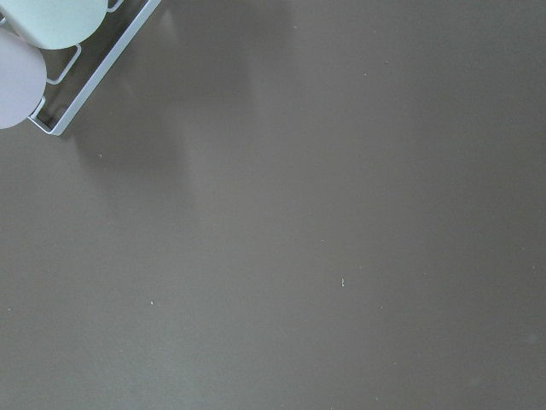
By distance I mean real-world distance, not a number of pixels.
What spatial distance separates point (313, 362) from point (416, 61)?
0.968ft

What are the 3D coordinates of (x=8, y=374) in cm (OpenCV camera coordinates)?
(-27.2, 17.2, 40.6)

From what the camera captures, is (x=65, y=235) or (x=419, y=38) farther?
(x=65, y=235)

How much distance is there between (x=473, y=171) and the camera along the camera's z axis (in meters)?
0.359

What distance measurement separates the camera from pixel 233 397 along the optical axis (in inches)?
15.25

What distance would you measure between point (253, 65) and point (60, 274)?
28.0 cm

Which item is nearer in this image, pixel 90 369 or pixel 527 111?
pixel 527 111

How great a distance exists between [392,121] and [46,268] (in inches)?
14.41

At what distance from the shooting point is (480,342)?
0.366 metres

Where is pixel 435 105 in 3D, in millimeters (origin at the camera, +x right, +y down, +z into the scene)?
(147, -92, 359)

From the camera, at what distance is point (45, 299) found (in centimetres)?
39.9

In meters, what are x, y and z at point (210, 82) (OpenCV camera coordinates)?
(-0.060, -0.118, 0.375)

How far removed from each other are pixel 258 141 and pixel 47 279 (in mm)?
253

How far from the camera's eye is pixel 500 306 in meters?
0.363

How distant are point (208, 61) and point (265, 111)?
72 mm

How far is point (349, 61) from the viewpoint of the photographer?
364 millimetres

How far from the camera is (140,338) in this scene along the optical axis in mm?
392

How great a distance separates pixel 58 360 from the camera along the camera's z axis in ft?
1.315

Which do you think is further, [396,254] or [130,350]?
[130,350]

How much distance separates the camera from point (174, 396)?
39.2 centimetres

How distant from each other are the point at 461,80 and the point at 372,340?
0.252m
